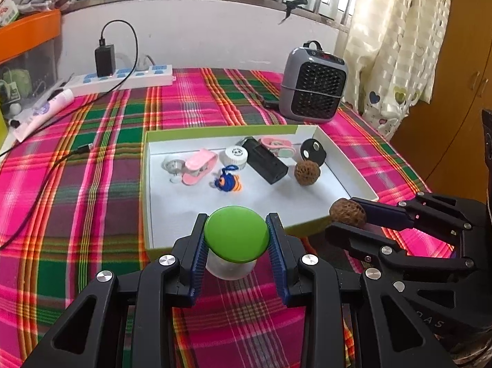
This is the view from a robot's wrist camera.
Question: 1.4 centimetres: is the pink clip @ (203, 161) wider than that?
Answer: Yes

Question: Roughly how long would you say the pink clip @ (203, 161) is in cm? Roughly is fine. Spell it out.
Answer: Four centimetres

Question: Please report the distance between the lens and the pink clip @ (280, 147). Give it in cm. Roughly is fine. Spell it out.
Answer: Twenty-seven centimetres

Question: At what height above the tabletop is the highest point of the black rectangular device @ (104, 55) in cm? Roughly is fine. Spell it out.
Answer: Nine centimetres

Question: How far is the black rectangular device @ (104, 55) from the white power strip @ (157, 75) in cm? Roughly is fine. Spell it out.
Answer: Thirteen centimetres

